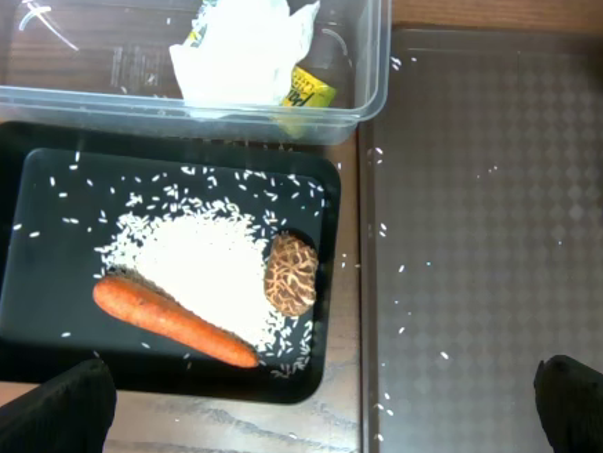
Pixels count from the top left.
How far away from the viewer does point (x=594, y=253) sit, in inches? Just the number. 14.8
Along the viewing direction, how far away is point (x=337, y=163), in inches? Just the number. 15.0
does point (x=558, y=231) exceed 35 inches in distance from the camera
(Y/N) N
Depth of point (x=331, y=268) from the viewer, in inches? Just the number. 14.4
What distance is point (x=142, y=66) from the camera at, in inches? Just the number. 15.3
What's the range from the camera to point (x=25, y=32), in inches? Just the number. 15.4
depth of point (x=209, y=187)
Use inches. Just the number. 14.8
